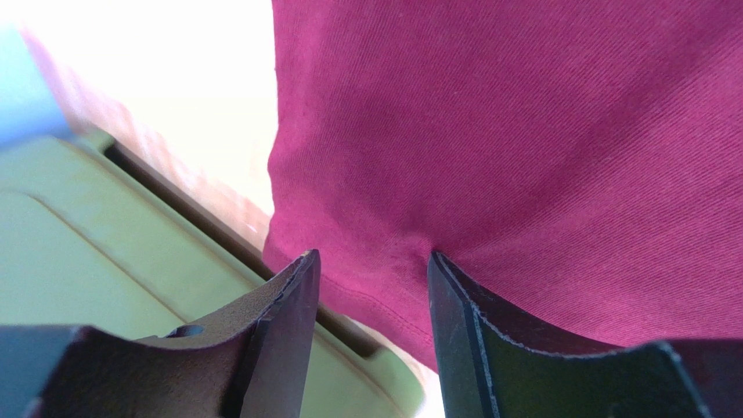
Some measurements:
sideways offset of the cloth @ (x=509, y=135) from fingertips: right by 0.04 meters
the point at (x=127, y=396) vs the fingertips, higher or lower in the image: lower
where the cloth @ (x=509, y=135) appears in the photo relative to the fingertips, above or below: above
